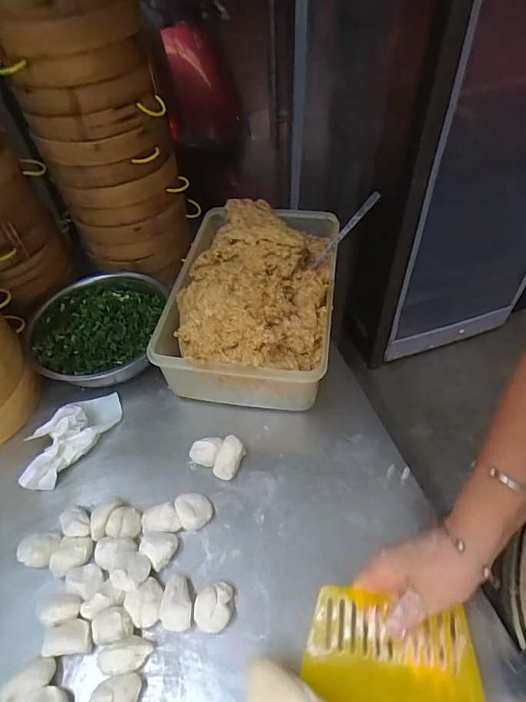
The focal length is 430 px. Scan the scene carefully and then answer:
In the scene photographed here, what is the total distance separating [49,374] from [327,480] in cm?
36.0

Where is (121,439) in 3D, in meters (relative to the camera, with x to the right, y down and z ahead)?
(-0.179, 0.111, 0.544)

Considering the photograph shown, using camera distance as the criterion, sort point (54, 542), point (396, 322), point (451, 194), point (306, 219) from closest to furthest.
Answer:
1. point (54, 542)
2. point (306, 219)
3. point (451, 194)
4. point (396, 322)

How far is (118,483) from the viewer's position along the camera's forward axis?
0.508 meters

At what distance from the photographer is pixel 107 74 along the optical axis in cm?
49.3

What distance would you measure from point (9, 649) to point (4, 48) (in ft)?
2.022

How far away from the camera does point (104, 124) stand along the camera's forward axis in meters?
0.523

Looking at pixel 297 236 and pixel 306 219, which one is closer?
pixel 297 236

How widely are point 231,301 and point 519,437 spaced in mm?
306

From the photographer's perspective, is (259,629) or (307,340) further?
(307,340)

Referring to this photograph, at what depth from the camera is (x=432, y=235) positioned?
123.7cm

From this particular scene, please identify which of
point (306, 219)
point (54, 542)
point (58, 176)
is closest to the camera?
point (54, 542)

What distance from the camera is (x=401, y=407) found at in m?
1.431

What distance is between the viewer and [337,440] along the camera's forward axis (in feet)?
1.720

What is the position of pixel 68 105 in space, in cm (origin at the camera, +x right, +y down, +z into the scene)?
(-22.1, -27.9, 49.1)

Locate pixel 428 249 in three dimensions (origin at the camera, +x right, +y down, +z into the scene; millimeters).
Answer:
(485, -298, 1261)

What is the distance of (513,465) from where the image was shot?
13.58 inches

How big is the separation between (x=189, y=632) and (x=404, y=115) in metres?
1.144

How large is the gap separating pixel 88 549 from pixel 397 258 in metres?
1.139

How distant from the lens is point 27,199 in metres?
0.573

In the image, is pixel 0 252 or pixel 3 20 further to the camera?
pixel 0 252

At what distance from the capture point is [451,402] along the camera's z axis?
144.1 centimetres

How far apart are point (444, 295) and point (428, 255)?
0.602 feet
